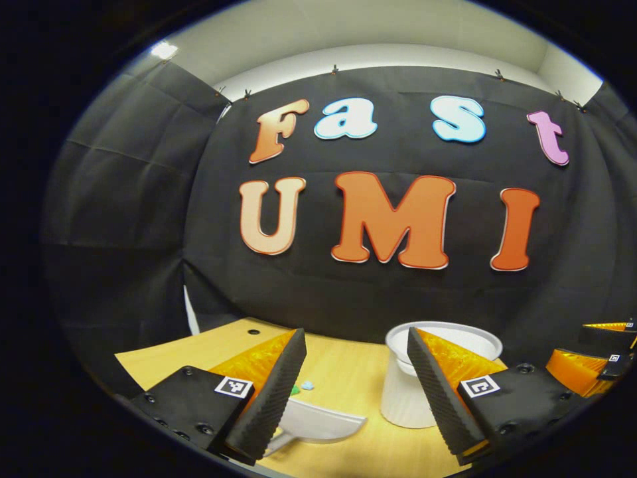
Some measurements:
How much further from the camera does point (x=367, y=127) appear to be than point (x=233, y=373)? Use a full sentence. Along the optical axis, point (x=367, y=127) lies beyond point (x=233, y=373) by 0.533 meters.
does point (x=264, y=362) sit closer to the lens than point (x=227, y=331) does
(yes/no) Yes
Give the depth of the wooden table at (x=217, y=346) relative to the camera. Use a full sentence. From the lens, the wooden table at (x=217, y=346) is about 0.607 meters away.
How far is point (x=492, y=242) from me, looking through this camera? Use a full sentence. The estimated depth of point (x=492, y=242) from the camera is 0.469 meters.
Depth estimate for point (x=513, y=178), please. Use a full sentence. Looking through the camera, point (x=513, y=178) is about 0.417 meters away.
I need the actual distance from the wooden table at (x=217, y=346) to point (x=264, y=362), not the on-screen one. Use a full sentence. distance from the wooden table at (x=217, y=346) to point (x=264, y=362) is roughly 0.711 meters
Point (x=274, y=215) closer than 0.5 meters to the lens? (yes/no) No
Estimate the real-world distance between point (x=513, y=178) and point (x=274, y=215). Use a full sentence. The Euclidean distance from point (x=513, y=178) to point (x=274, y=215) measures 0.828 meters.
